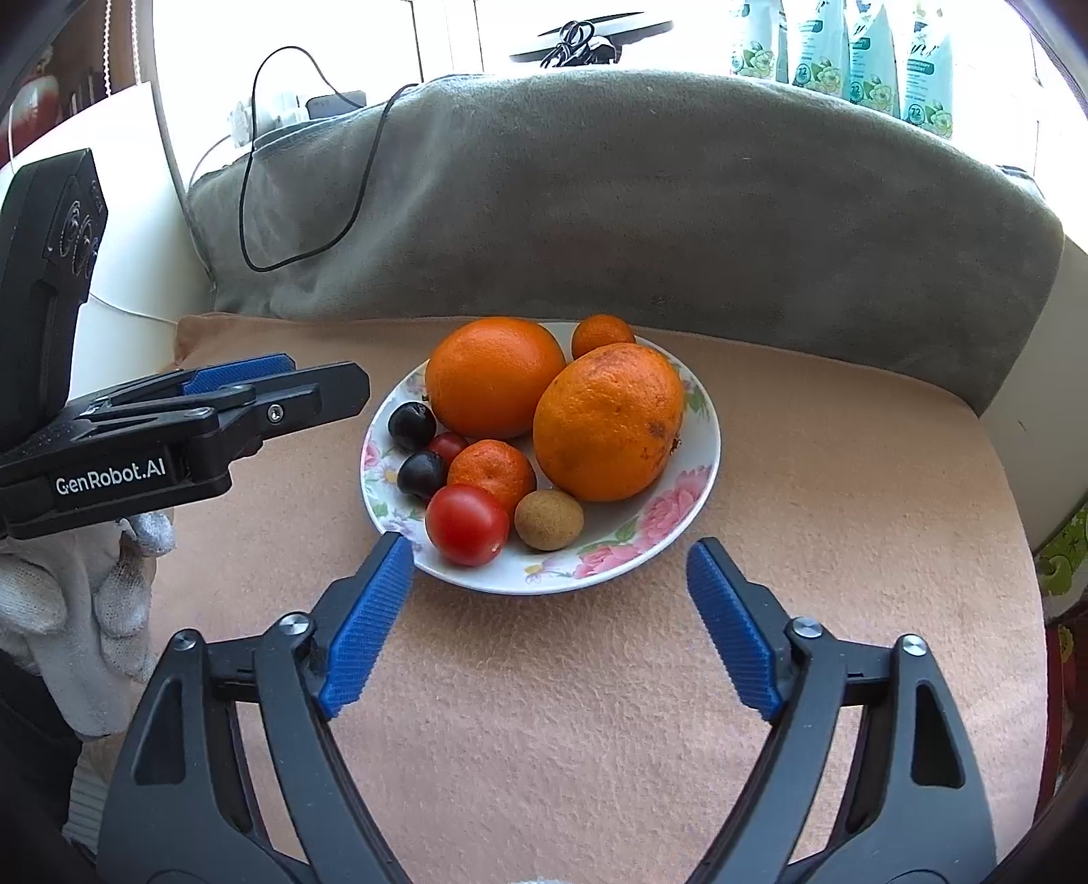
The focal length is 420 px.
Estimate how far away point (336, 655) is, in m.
0.062
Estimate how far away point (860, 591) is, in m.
0.143
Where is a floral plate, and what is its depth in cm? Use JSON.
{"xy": [621, 535], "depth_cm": 16.6}
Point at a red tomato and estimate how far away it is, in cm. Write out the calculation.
Position in the image: (466, 523)
Endpoints: (427, 505), (503, 543)
Apparent size = √((503 − 427)² + (543 − 505)²) = 85 px
Actual size ≈ 3.2 cm
Depth = focal length × actual size ÷ apparent size = 420 × 3.2 ÷ 85 = 15.8 cm
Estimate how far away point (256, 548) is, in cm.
19.4
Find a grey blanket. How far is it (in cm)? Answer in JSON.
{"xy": [727, 207], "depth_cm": 19.6}
